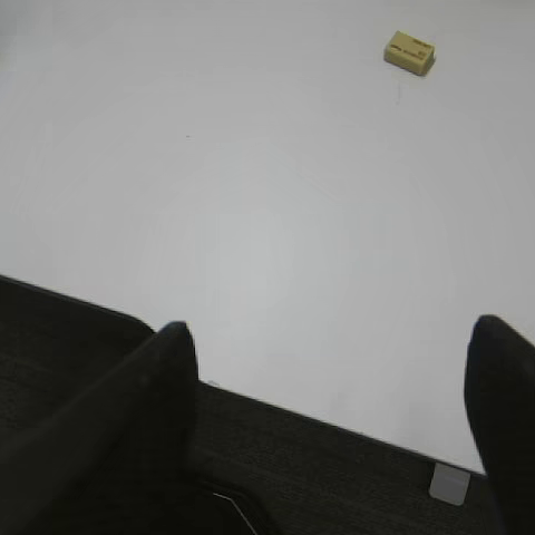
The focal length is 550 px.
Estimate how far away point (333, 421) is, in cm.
30.0
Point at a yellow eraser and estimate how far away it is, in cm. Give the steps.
Location: (408, 52)
Endpoints: (388, 44), (432, 63)
Apparent size = √((432 - 388)² + (63 - 44)²) = 48 px
Actual size ≈ 3.5 cm
Depth = focal length × actual size / apparent size = 550 × 3.5 / 48 = 40.1 cm
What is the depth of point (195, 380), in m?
0.119
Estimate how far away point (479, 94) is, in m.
0.393
